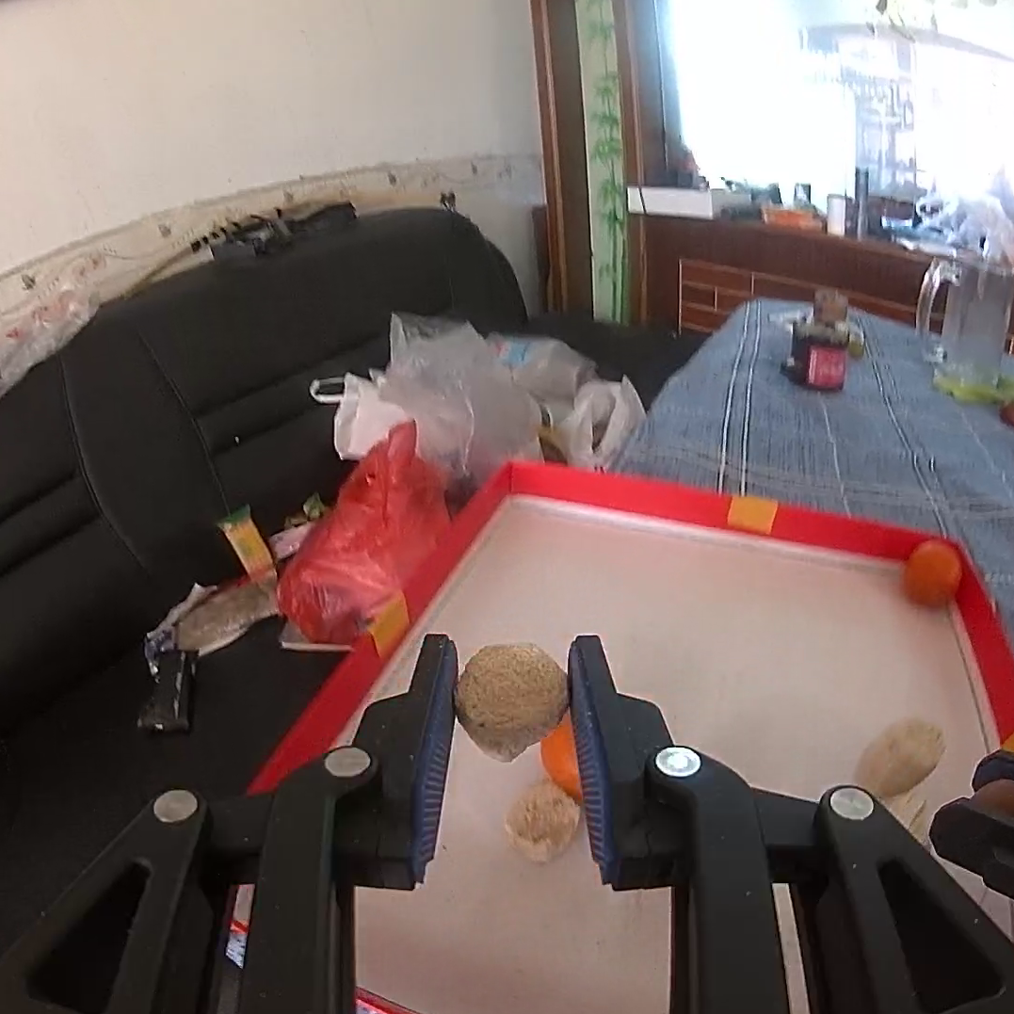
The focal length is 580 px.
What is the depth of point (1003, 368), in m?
0.489
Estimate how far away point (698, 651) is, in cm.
23.0
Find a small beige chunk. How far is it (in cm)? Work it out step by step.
Location: (509, 690)
Edges: (469, 735), (549, 656)
Apparent span = √((549 − 469)² + (735 − 656)²) = 112 px
Actual span ≈ 2.3 cm
Depth = focal length × actual span / apparent span = 580 × 2.3 / 112 = 11.9 cm
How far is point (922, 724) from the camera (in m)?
0.157
